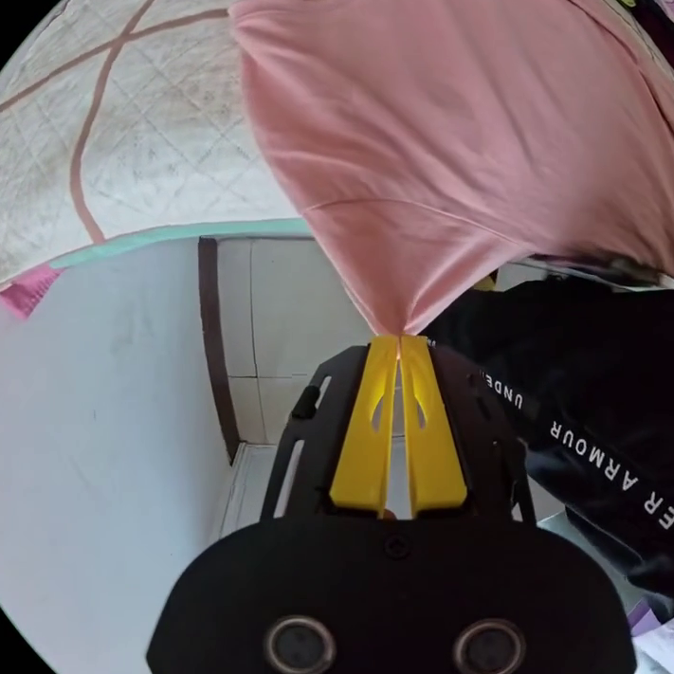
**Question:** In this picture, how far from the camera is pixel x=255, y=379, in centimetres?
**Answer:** 118.6 centimetres

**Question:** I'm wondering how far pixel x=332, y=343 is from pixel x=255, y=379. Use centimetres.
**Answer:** 39.4 centimetres

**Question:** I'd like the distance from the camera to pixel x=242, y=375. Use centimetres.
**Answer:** 118.4 centimetres

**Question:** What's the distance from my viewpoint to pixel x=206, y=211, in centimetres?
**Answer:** 19.5 centimetres

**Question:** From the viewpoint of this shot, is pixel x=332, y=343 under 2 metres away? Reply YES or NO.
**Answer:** YES

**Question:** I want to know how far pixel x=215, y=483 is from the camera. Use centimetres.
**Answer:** 93.4 centimetres

